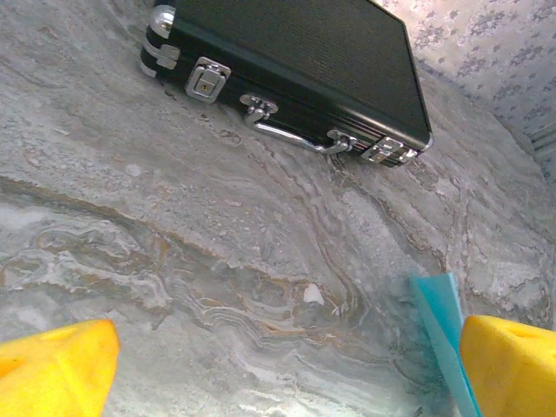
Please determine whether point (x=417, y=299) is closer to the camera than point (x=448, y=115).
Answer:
yes
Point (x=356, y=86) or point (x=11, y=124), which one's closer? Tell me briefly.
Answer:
Pretty sure it's point (x=11, y=124).
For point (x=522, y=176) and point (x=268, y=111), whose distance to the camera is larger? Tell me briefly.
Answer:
I'd go with point (x=522, y=176).
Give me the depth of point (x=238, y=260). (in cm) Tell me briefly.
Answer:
Approximately 27.5 cm.
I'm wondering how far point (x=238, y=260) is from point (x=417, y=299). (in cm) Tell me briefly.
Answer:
Just about 20.8 cm.
